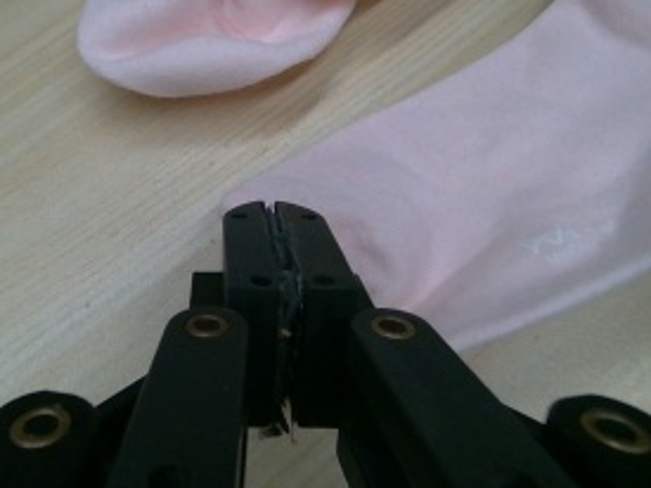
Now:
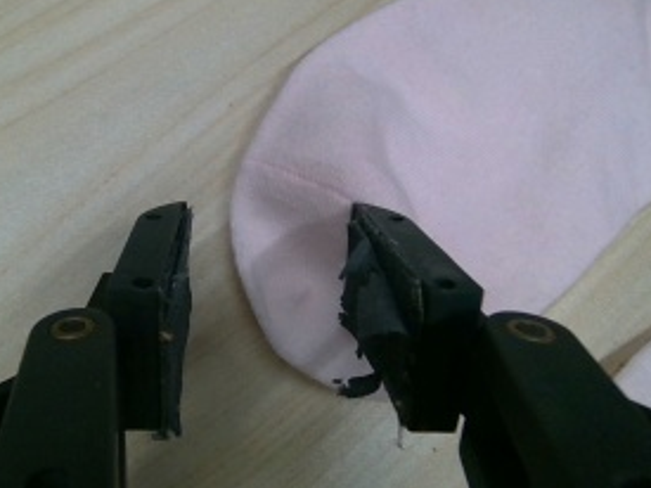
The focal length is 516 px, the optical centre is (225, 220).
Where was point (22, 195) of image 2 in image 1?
out of view
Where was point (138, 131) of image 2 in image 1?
[11, 42]
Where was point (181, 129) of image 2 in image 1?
[42, 38]
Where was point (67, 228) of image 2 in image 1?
out of view
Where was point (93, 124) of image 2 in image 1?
out of view
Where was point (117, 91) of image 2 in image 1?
[0, 19]
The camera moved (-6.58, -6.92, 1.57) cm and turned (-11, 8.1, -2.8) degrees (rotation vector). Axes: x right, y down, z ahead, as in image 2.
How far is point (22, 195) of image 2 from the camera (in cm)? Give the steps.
Same point in image 1: out of view, so can't triangulate
Estimated depth ≈ 11.7 cm
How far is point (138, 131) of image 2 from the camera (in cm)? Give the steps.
Same point in image 1: (11, 42)
Lens distortion: small
Without the rotation = (11, 42) rotated by (11, -8.1, 2.8) degrees = (-94, -113)
Disparity in y = -113 - 131 = -244 px
Pixels from centre = -113 - 220 = -333 px
Depth = (focal length × move down - pixels from centre × move ahead) / disparity = (516 × (-6.92) - (-333) × 1.57) / (-244) = (-3570.72 - (-522.81)) / (-244) = -3047.91 / (-244) = 12.5 cm
